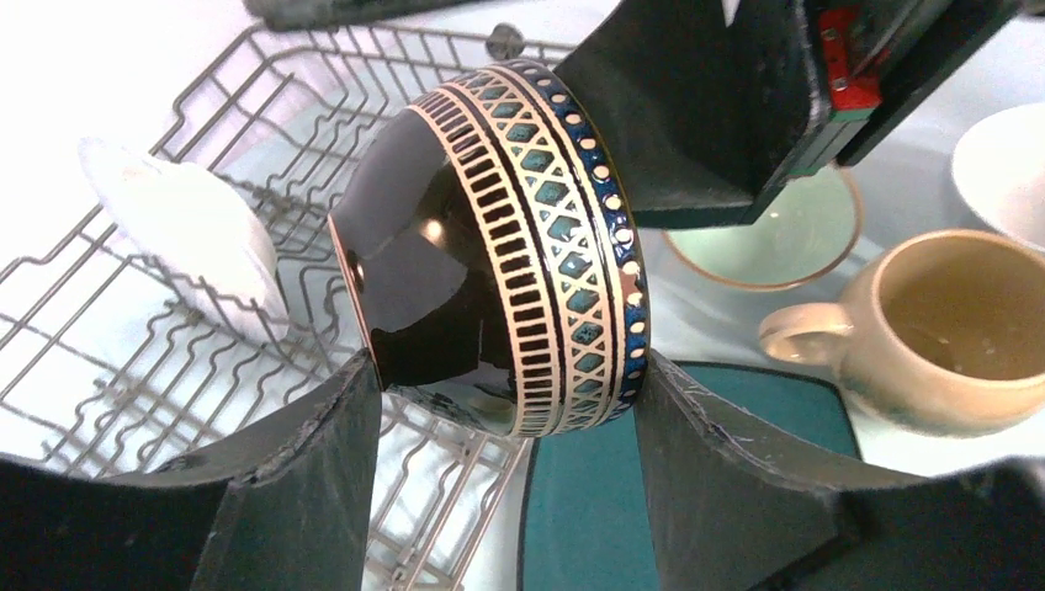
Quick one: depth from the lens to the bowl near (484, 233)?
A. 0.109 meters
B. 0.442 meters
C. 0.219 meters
A.
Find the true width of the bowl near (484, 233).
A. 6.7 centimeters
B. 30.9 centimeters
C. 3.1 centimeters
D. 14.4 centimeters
A.
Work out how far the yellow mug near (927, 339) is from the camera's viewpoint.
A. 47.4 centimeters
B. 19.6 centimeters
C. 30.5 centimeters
C.
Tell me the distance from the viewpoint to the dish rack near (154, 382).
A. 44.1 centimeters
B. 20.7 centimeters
A.
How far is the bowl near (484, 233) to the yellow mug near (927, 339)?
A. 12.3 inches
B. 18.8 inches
A.
